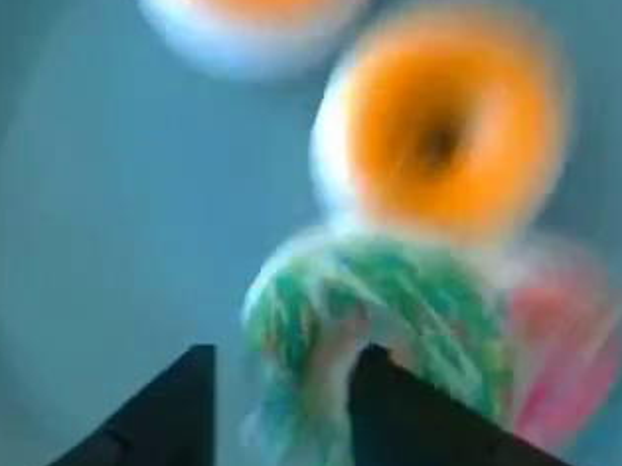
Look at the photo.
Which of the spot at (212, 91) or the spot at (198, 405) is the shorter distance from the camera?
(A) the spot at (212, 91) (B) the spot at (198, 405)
B
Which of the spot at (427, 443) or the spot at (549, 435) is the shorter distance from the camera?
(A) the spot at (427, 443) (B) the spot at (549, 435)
A
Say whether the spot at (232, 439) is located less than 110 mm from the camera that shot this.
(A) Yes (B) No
B
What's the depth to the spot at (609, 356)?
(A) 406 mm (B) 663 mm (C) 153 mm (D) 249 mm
C
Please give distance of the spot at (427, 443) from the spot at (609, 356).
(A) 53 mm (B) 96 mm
B
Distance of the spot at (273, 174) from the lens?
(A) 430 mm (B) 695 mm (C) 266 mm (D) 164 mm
D
